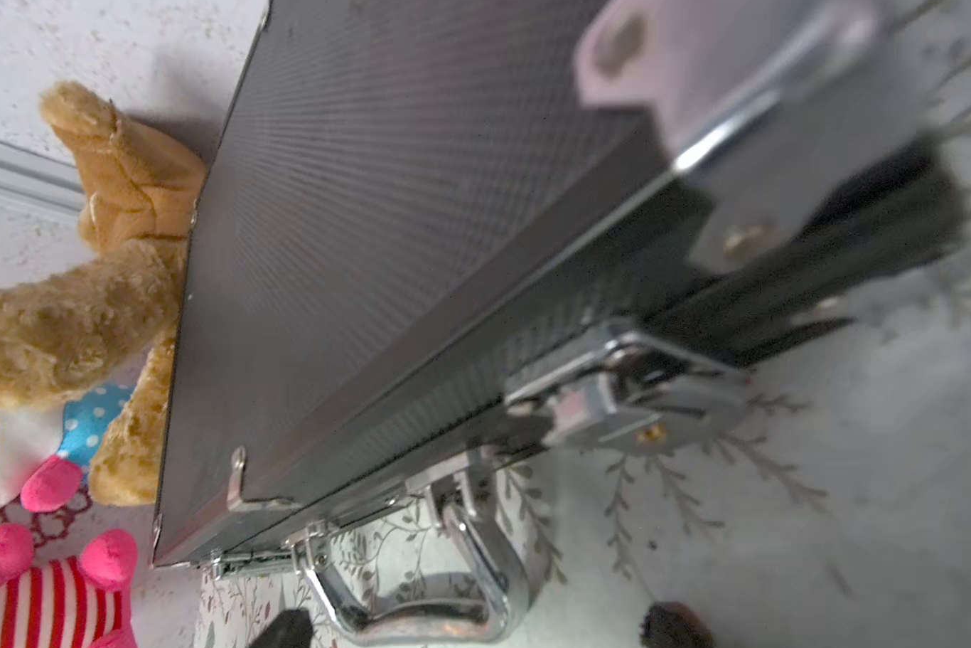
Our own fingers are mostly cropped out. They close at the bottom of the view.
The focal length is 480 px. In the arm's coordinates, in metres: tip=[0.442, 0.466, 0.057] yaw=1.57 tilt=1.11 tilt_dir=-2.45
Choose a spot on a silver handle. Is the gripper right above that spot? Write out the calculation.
Silver handle: pixel (448, 619)
Where the gripper would land: (588, 624)
Gap right in the picture ≈ -0.043 m
Gap up in the picture ≈ -0.004 m
Picture right, in the arm's axes = (cos(yaw), sin(yaw)) = (cos(1.57), sin(1.57)) = (0.001, 1.000)
Picture up, in the arm's axes = (-sin(yaw), cos(yaw)) = (-1.000, 0.001)
Move = gap right × picture right + gap up × picture up = -0.043 × (0.001, 1.000) + (-0.004) × (-1.000, 0.001) = (0.004, -0.043) m
Target = tip + move = (0.442, 0.466) + (0.004, -0.043) = (0.446, 0.423) m
Distance to move = √(0.004² + (-0.043)²) = 0.043 m
Lined up (within 0.02 m)? 0.043 ≥ 0.02, so no
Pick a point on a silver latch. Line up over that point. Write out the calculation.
Silver latch: pixel (633, 394)
Where the gripper would land: (588, 624)
Gap right in the picture ≈ 0.044 m
Gap up in the picture ≈ 0.037 m
Picture right, in the arm's axes = (cos(yaw), sin(yaw)) = (cos(1.57), sin(1.57)) = (0.001, 1.000)
Picture up, in the arm's axes = (-sin(yaw), cos(yaw)) = (-1.000, 0.001)
Move = gap right × picture right + gap up × picture up = 0.044 × (0.001, 1.000) + 0.037 × (-1.000, 0.001) = (-0.037, 0.044) m
Target = tip + move = (0.442, 0.466) + (-0.037, 0.044) = (0.405, 0.510) m
Distance to move = √((-0.037)² + 0.044²) = 0.057 m
Lined up before the move (within 0.02 m)? 0.057 ≥ 0.02, so no
